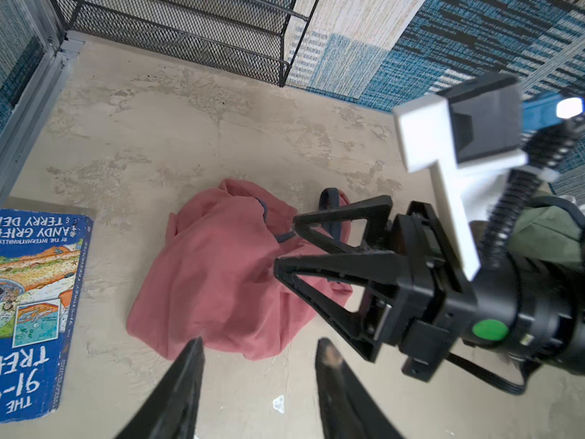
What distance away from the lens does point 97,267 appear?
0.285 m

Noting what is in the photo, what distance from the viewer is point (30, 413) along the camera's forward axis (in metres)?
0.205

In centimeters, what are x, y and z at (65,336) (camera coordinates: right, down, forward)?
(-24.6, 11.9, 23.9)

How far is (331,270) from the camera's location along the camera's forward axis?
149mm

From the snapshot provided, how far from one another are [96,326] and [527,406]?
25.30 inches

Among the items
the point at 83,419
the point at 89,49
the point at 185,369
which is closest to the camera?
the point at 185,369

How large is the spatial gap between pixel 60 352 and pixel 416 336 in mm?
327

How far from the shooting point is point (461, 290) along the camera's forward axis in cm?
13.3

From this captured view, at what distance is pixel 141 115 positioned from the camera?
0.380 meters

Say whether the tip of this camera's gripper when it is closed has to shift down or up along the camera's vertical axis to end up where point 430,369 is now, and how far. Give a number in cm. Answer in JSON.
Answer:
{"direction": "down", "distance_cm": 2.9}

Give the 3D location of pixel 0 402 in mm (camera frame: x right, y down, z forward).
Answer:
(-273, 162, 198)

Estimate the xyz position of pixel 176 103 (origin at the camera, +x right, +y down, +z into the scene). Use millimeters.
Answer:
(-209, -195, 413)

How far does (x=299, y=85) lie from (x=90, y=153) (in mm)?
438

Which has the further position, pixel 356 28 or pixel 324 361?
pixel 356 28

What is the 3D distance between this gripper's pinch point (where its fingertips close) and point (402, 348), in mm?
93

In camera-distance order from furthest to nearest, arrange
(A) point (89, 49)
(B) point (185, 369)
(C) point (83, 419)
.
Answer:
(A) point (89, 49) → (C) point (83, 419) → (B) point (185, 369)

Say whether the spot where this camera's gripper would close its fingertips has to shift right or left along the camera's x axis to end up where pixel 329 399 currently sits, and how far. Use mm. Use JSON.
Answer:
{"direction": "right", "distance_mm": 25}

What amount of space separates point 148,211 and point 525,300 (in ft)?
1.251

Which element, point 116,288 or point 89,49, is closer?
point 116,288

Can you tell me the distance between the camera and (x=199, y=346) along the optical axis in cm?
8.6

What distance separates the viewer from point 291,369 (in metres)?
0.334

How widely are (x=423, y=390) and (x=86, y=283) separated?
0.485 metres

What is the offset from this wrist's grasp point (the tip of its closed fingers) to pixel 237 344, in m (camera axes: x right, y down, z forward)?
(-0.035, 0.053, 0.117)

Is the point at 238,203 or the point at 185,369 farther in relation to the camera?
the point at 238,203

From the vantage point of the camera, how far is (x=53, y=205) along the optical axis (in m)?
0.287

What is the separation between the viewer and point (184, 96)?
1.393 feet

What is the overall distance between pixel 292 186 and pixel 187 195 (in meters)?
0.180
